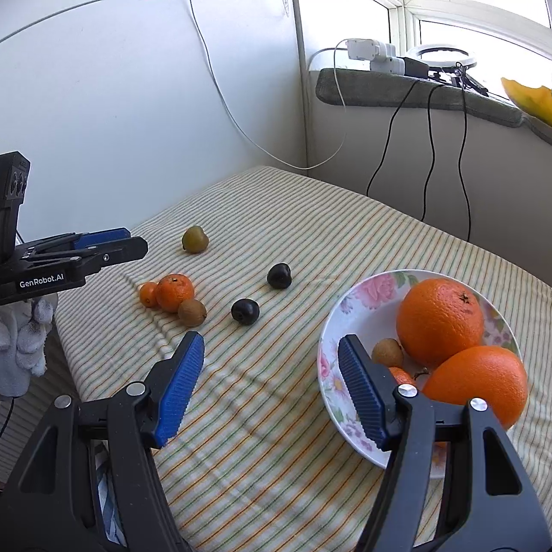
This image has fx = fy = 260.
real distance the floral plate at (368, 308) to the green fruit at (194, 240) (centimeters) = 21.3
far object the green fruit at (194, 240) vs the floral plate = green fruit
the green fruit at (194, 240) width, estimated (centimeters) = 3.3
